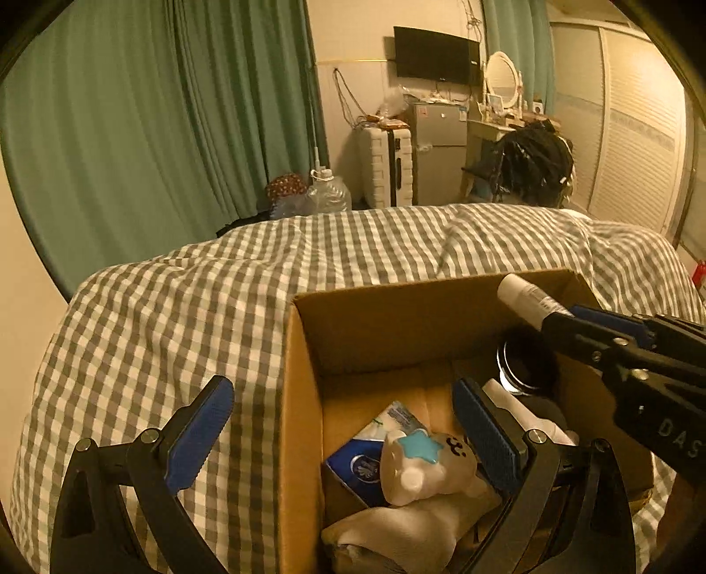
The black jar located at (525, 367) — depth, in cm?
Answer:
Seen from the camera, the black jar located at (525, 367) lies at a depth of 18.0 cm.
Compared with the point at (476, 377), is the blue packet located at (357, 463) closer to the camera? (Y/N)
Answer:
Y
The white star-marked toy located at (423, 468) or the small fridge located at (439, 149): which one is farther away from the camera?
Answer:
As for the white star-marked toy located at (423, 468) and the small fridge located at (439, 149), the farther away is the small fridge.
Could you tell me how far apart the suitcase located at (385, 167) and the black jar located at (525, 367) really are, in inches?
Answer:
Taking depth into account, the suitcase located at (385, 167) and the black jar located at (525, 367) are 63.7 in apart.
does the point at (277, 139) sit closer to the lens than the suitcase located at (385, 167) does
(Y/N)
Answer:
N
